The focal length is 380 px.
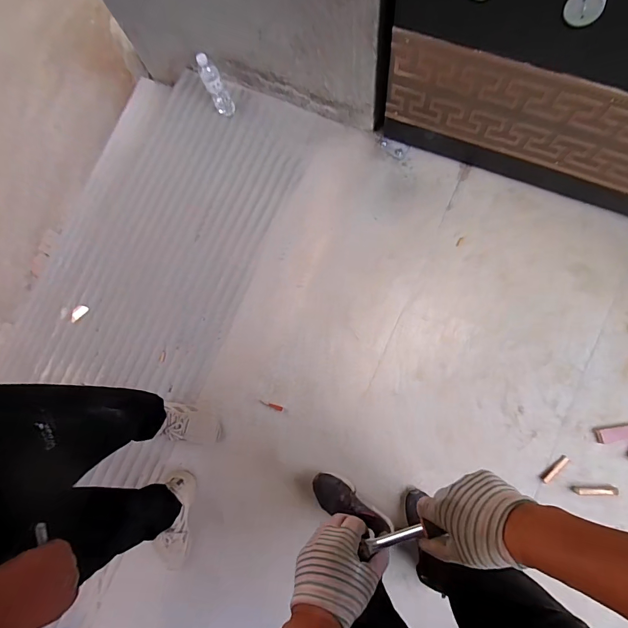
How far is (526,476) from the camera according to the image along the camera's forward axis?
42.08 inches

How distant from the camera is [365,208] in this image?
4.260 feet

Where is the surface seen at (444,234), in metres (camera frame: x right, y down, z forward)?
(0.427, -0.253, 1.242)

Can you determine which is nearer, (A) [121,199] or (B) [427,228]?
(B) [427,228]

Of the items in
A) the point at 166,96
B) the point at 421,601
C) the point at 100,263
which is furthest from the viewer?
the point at 166,96

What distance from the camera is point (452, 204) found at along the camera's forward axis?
1.251 m

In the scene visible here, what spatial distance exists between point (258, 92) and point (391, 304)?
899mm

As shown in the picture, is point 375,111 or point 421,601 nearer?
point 421,601

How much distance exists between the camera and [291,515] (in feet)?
3.686

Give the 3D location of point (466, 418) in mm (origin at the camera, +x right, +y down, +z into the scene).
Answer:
(481, 331, 1140)

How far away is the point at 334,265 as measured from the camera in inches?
50.08

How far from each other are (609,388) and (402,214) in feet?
2.774

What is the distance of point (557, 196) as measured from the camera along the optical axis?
3.950 ft

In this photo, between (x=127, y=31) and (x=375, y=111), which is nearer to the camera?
(x=375, y=111)

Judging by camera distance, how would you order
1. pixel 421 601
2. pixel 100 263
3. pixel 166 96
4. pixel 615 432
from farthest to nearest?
pixel 166 96
pixel 100 263
pixel 615 432
pixel 421 601

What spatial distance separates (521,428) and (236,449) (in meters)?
0.889

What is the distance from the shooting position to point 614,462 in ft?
3.460

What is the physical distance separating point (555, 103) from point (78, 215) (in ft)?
5.293

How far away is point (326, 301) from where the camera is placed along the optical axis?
4.077ft

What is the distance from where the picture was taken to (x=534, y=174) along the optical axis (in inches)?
47.05

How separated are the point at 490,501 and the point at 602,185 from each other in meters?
1.118

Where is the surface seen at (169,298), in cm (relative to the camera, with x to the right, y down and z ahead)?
(-48.3, -4.5, 130.1)

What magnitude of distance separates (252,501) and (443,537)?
855 millimetres
